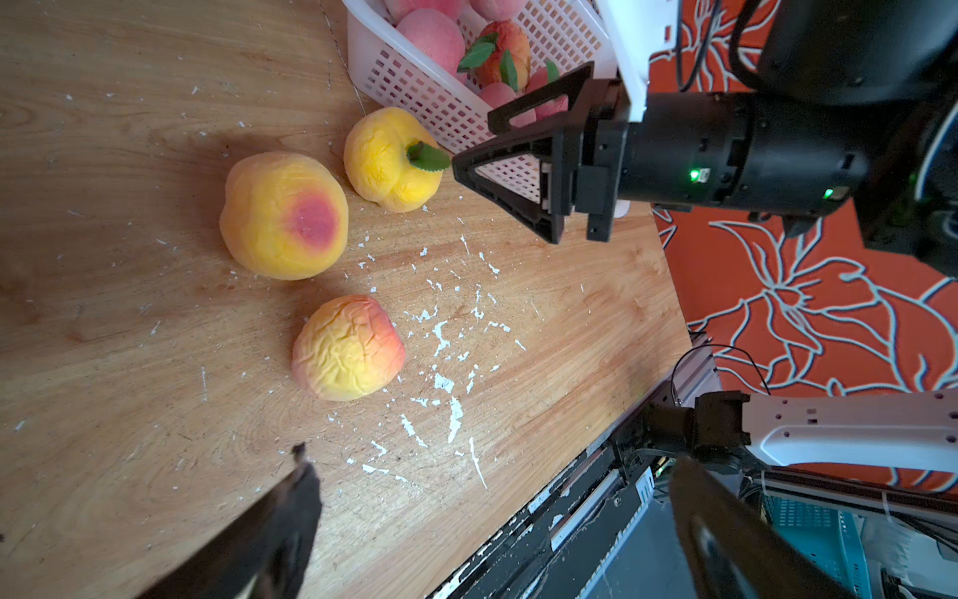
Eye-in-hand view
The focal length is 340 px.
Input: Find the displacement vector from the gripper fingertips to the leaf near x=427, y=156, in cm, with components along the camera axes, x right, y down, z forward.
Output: (-4.5, -14.9, 17.0)
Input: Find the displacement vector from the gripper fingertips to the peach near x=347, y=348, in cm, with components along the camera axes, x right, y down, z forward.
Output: (-8.8, -1.6, 11.9)
